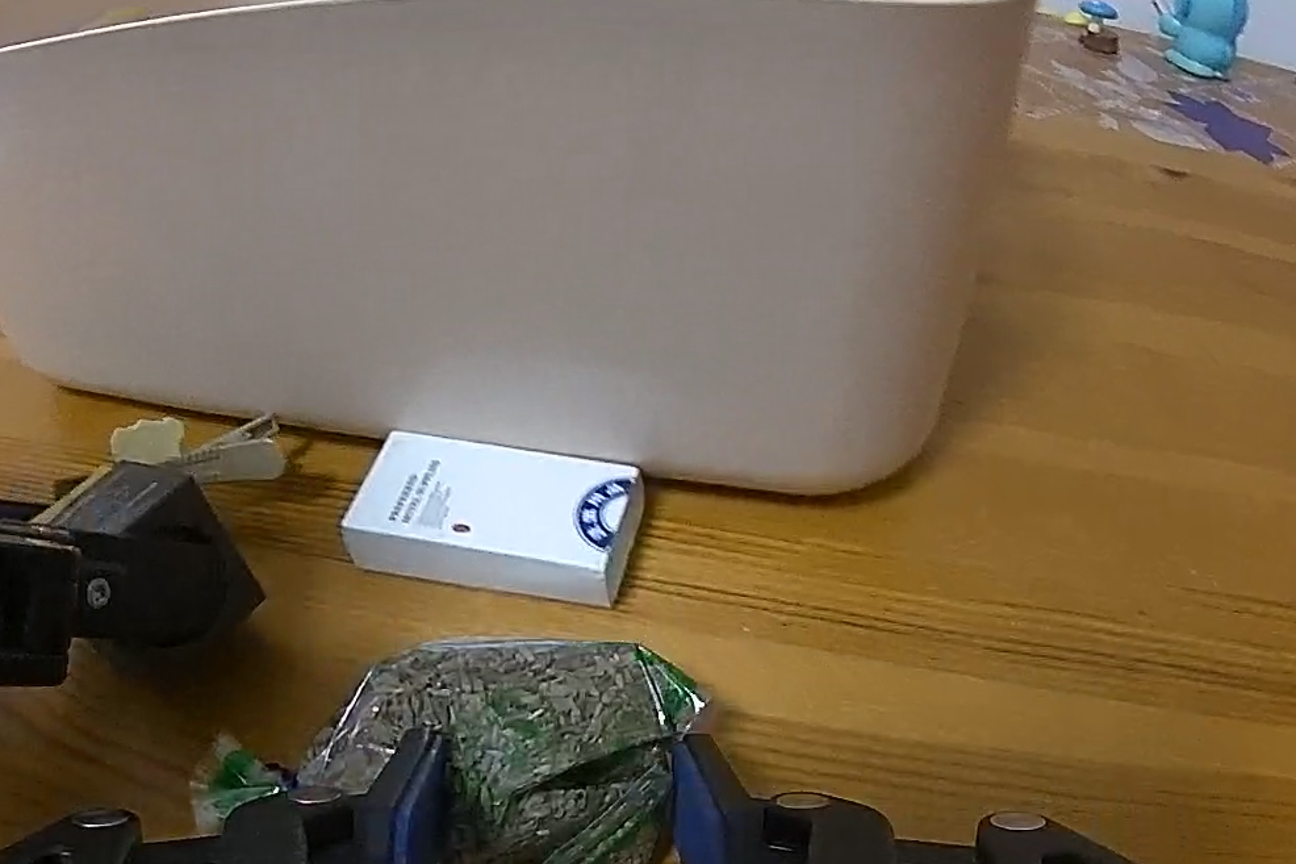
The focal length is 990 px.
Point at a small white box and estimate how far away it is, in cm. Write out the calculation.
Pixel: (469, 514)
Opposite edges: (357, 496), (632, 538)
Span in the image = sqrt((632 - 357)^2 + (538 - 496)^2) = 278 px
True span ≈ 6.2 cm
Depth = focal length * true span / span in the image = 990 * 6.2 / 278 = 22.1 cm
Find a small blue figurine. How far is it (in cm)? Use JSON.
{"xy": [1207, 21], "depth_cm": 40.5}
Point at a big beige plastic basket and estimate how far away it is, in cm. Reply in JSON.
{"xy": [622, 153], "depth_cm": 15.6}
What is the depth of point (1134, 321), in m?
0.266
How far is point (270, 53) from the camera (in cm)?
15.5
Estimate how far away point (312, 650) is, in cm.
20.6
